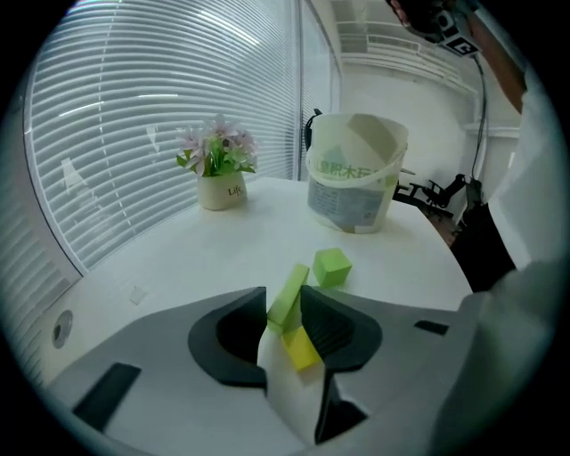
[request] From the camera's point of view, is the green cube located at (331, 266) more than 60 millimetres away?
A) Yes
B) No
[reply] A) Yes
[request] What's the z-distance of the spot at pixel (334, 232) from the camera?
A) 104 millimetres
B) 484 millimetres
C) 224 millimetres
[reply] C) 224 millimetres
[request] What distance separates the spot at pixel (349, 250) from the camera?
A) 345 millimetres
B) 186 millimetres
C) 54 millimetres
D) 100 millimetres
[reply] B) 186 millimetres
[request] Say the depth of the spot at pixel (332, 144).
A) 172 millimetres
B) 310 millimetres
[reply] A) 172 millimetres
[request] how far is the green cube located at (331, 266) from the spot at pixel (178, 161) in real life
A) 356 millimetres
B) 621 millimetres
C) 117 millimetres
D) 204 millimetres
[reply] A) 356 millimetres
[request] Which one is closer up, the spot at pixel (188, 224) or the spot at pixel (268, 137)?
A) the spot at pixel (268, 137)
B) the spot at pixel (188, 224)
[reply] B) the spot at pixel (188, 224)
